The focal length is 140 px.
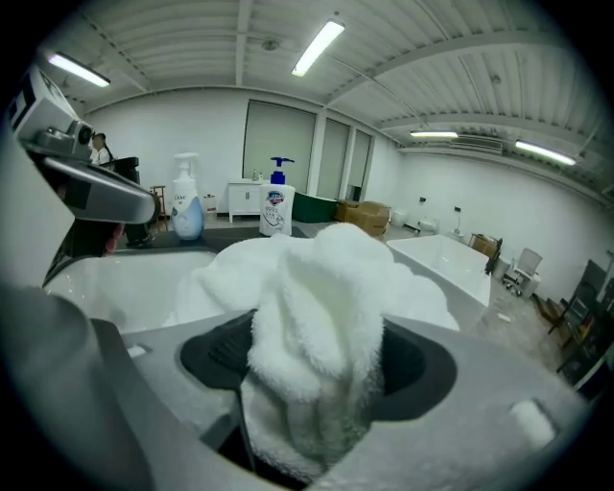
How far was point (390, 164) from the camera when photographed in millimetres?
4158

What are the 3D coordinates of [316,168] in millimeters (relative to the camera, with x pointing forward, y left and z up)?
(3349, -130, 1780)

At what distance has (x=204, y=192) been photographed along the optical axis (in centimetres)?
252.3

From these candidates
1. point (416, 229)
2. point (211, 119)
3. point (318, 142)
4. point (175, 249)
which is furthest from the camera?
point (416, 229)

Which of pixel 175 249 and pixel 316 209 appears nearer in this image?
pixel 175 249

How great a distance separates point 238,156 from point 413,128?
170.19 inches

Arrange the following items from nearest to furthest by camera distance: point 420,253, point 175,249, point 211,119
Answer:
point 175,249
point 420,253
point 211,119

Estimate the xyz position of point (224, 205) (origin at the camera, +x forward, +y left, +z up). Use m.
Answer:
(2.800, 1.855, 0.752)

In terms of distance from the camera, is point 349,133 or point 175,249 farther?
point 349,133

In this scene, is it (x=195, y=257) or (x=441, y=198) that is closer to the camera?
(x=195, y=257)

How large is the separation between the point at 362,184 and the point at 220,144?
3.942 meters

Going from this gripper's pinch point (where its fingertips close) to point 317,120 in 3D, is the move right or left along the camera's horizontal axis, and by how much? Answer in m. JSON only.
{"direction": "right", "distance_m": 0.155}

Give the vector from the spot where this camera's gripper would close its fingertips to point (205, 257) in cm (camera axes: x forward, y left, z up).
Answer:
(12.9, 18.8, 2.2)

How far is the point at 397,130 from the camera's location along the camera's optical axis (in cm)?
320.4

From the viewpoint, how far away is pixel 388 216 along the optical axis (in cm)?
289.8

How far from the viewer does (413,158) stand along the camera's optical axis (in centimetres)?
386.0

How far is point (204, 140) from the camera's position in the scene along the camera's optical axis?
6.978 feet

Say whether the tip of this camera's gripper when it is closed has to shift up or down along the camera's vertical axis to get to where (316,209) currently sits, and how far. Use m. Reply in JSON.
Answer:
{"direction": "up", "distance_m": 0.740}

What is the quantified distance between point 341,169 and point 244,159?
2.509 m

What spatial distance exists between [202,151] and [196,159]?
0.201m

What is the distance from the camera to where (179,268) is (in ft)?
0.688

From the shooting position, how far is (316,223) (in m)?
3.218

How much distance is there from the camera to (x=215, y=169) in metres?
2.447

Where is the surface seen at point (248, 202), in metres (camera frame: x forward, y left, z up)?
(2.605, 1.179, 0.726)

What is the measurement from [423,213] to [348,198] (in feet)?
8.057

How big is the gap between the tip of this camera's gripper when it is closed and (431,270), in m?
0.898

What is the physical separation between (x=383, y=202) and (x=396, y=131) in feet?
7.581
